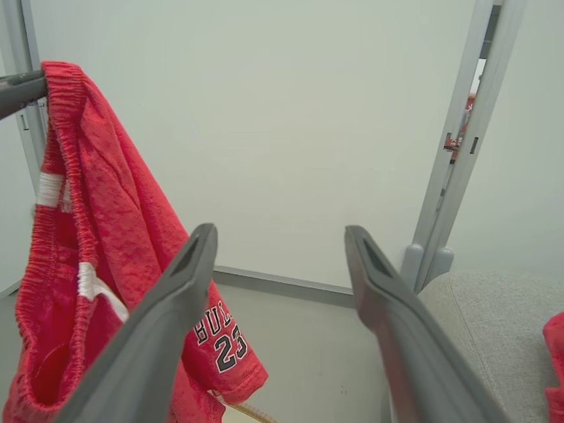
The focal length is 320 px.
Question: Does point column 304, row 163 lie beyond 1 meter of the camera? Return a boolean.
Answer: False

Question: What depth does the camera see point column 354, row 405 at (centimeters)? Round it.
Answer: 63 centimeters, roughly.

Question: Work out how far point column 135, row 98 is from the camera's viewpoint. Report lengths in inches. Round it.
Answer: The camera is 29 inches from point column 135, row 98.

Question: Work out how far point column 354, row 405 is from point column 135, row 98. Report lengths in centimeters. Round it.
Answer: 82 centimeters

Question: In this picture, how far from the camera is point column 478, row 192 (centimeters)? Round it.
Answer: The camera is 69 centimeters from point column 478, row 192.

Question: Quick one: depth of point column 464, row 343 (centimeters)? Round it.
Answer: Estimated at 38 centimeters.

